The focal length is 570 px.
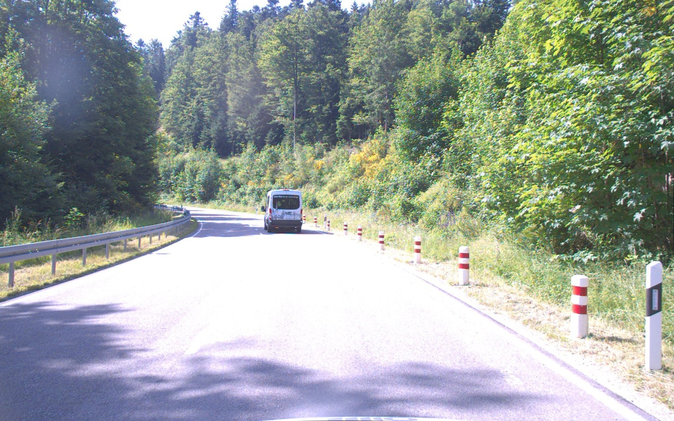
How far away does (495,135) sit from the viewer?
21106 millimetres

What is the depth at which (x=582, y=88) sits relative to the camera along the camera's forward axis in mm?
10260

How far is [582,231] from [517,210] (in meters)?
1.70

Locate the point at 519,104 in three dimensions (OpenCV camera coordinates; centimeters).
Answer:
(737, -410, 2367)

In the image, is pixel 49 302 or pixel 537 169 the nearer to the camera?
pixel 49 302

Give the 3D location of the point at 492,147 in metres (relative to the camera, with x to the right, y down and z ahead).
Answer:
(5.59, -2.12, 21.13)

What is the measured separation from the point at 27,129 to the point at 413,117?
26.0 m

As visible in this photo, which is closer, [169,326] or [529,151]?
[169,326]

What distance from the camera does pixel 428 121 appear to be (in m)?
40.1

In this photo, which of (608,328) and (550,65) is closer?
(608,328)

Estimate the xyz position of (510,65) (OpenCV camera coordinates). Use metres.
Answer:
(3.51, -2.81, 11.82)

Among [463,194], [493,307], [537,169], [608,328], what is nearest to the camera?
[608,328]

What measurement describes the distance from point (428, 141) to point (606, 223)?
1163 inches

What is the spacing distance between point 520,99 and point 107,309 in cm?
1897

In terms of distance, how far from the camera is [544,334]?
6.97 meters

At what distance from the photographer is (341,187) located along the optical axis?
6836 centimetres

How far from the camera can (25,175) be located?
21.1 m

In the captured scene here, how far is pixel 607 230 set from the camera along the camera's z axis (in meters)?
9.79

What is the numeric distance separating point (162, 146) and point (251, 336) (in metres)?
60.4

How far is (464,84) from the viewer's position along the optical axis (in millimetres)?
33823

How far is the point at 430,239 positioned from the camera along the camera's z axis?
72.3 feet

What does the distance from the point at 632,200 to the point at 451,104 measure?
93.9 ft

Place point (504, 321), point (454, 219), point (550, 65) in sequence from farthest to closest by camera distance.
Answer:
point (454, 219) → point (550, 65) → point (504, 321)
